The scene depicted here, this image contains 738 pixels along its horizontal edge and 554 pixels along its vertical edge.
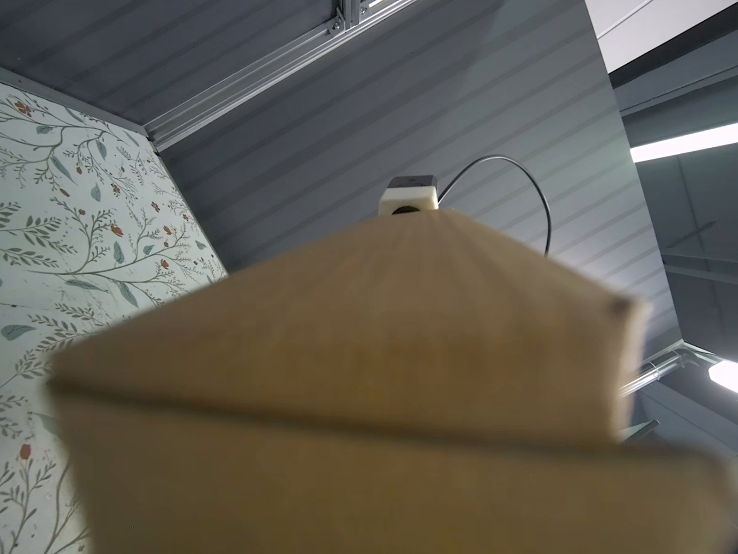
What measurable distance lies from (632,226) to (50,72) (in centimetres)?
111.0

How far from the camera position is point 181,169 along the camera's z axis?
2.212ft

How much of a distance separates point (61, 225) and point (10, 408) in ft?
0.611

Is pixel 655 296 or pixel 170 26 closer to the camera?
pixel 170 26

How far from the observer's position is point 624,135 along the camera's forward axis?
0.696 meters

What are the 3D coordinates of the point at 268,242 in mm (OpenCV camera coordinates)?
(-228, -73, 707)

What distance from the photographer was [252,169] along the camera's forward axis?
0.680 m

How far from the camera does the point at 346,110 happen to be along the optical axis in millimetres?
666

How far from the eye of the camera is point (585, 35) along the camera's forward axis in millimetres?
657

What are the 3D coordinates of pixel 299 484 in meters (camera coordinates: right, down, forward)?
(-0.010, 0.027, 0.044)

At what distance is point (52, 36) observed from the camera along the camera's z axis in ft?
1.232

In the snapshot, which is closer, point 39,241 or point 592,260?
point 39,241

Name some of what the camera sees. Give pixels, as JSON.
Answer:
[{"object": "box", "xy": [363, 360]}]

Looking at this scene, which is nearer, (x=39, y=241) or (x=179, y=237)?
(x=39, y=241)

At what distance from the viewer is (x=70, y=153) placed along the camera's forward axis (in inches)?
15.35

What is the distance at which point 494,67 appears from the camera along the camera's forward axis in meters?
0.663

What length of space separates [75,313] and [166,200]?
0.991 feet

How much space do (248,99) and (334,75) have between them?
0.187 meters
